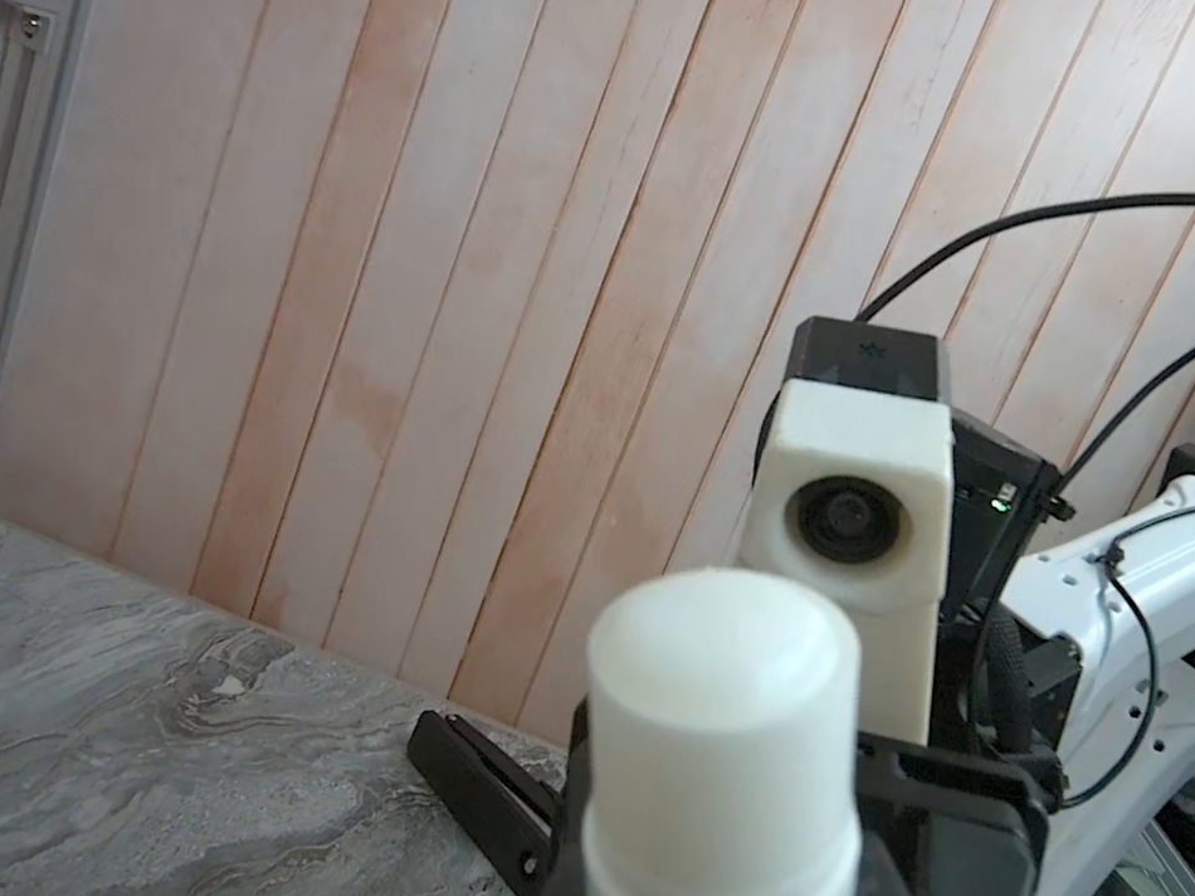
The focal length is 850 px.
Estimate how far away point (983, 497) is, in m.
0.244
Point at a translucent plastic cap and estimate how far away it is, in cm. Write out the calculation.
Position in the image: (720, 653)
Edges: (591, 748), (854, 748)
Size in pixels = 854 − 591 = 263 px
True size ≈ 2.2 cm
Distance = focal length × true size ÷ size in pixels = 850 × 2.2 ÷ 263 = 7.1 cm
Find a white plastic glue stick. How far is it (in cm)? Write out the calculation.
Position in the image: (720, 827)
Edges: (584, 851), (859, 851)
Size in pixels = 859 − 584 = 275 px
True size ≈ 2.4 cm
Distance = focal length × true size ÷ size in pixels = 850 × 2.4 ÷ 275 = 7.4 cm
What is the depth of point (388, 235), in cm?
69.5
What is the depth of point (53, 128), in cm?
65.8
